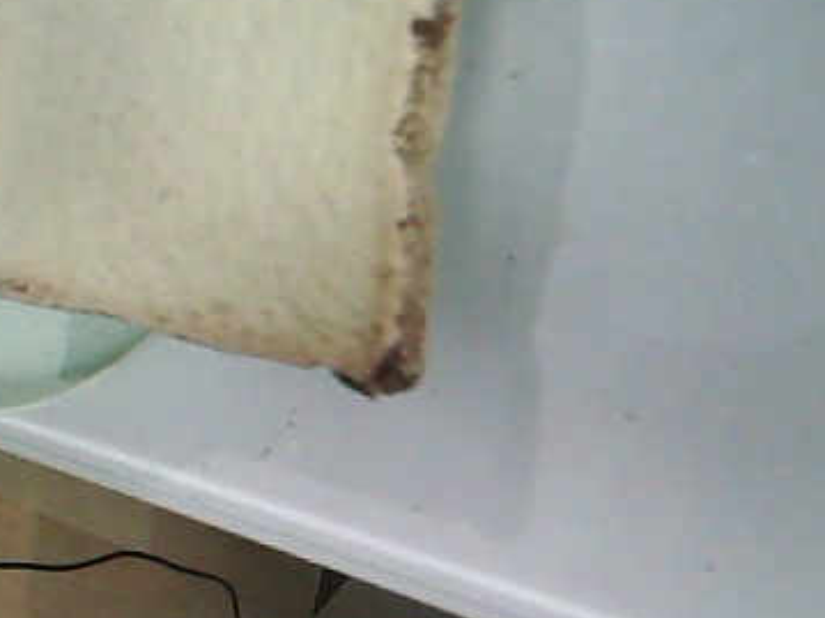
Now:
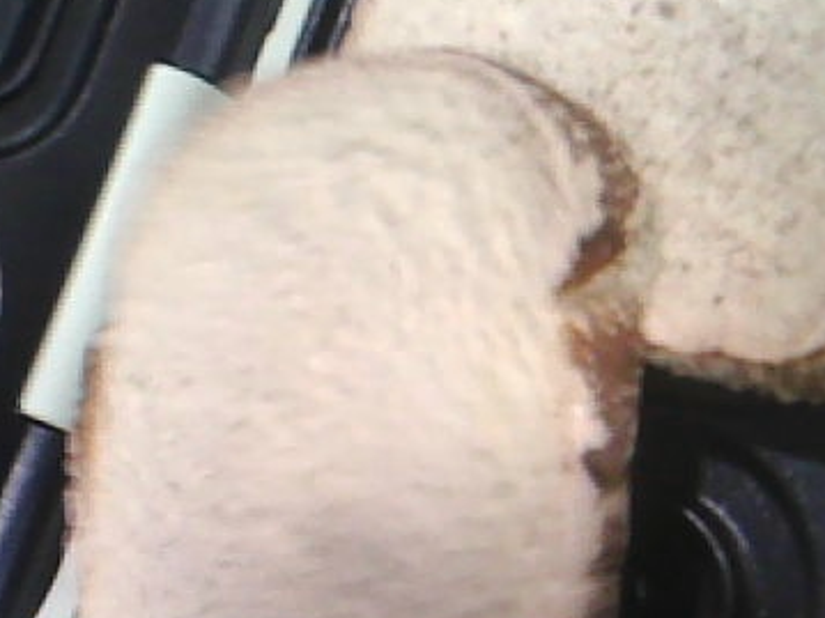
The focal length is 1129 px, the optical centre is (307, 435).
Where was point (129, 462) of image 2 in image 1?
out of view
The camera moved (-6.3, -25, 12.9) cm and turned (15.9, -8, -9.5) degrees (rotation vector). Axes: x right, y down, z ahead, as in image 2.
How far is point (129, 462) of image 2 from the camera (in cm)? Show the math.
Same point in image 1: out of view, so can't triangulate
Depth by eye ~ 16.8 cm
